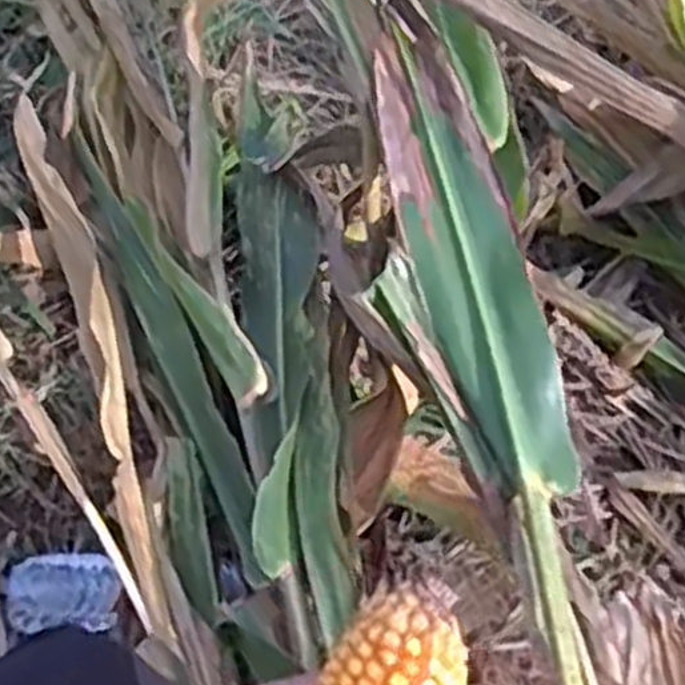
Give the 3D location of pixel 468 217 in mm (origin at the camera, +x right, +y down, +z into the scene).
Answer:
(89, -90, 745)

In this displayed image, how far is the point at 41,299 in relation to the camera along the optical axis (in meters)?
1.070

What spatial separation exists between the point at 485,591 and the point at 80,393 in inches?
16.63

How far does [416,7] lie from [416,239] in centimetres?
18.3

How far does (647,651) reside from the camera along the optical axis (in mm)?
754

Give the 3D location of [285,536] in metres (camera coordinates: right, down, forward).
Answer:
(-0.043, 0.138, 0.770)

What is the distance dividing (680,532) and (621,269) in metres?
0.319

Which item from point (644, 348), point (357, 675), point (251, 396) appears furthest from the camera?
point (644, 348)

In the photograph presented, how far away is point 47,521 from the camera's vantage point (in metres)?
0.975

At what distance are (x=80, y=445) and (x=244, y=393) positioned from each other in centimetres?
24.2

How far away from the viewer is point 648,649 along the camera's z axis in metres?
0.756

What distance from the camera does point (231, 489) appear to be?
0.898 metres

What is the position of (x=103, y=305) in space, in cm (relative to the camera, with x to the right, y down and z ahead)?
(-20.6, -3.2, 88.0)

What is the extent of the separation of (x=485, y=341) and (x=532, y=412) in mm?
56

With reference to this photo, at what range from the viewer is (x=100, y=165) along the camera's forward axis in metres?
1.036

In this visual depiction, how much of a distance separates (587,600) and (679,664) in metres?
0.068

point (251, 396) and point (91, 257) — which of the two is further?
point (91, 257)

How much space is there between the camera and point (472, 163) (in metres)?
0.747

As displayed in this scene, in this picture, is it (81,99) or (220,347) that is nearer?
(220,347)

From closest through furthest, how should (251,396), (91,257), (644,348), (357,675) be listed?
(357,675), (251,396), (91,257), (644,348)

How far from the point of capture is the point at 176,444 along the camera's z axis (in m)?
0.885

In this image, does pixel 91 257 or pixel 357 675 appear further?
pixel 91 257

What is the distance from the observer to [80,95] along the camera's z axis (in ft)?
3.390
